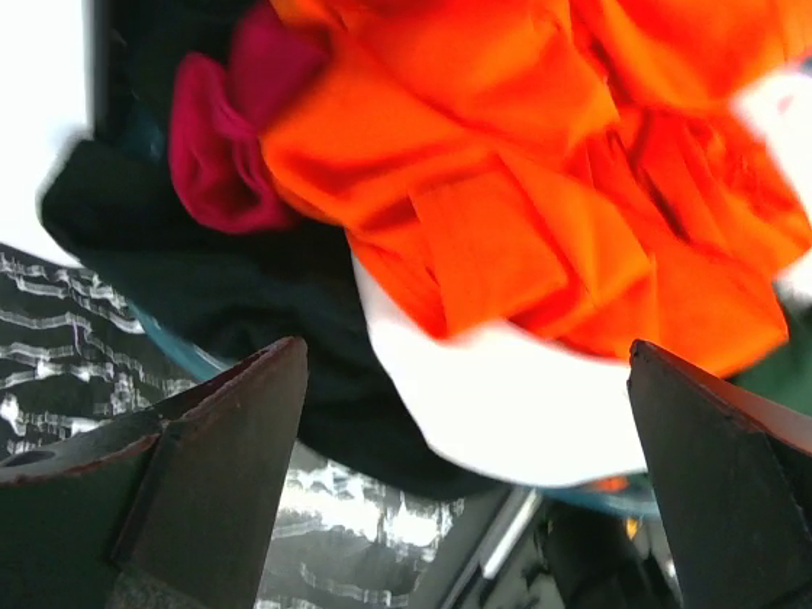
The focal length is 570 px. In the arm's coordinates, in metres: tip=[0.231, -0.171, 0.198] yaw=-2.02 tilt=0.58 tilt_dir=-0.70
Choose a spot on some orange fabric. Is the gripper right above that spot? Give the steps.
Orange fabric: pixel (524, 145)
Spot straight below the gripper: (442, 298)
Error right in the picture: about 0.034 m
Error up in the picture: about 0.047 m
Picture right, in the arm's axes = (cos(yaw), sin(yaw)) = (cos(-2.02), sin(-2.02)) = (-0.434, -0.901)
Picture up, in the arm's axes = (-sin(yaw), cos(yaw)) = (0.901, -0.434)
Move = error right * picture right + error up * picture up = 0.034 * (-0.434, -0.901) + 0.047 * (0.901, -0.434) = (0.028, -0.051) m
Goal = tip + move = (0.231, -0.171) + (0.028, -0.051) = (0.259, -0.222) m
Length of the move = sqrt(0.028^2 + (-0.051)^2) = 0.058 m
Lined up (within 0.02 m)? 0.058 >= 0.02, so no
